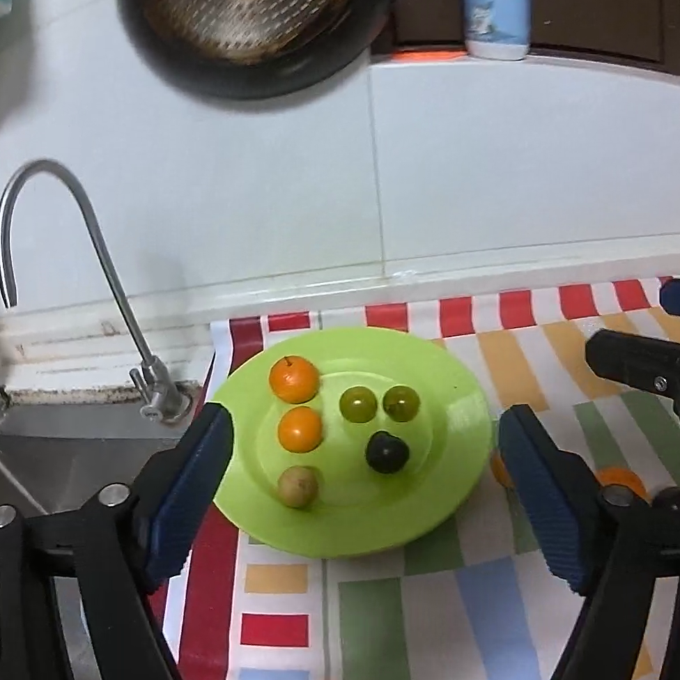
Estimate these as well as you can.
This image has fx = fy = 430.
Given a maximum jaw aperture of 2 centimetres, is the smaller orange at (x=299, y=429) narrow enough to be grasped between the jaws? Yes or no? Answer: No
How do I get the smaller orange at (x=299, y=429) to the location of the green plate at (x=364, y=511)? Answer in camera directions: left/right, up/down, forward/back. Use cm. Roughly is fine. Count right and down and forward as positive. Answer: 5, 5, -4
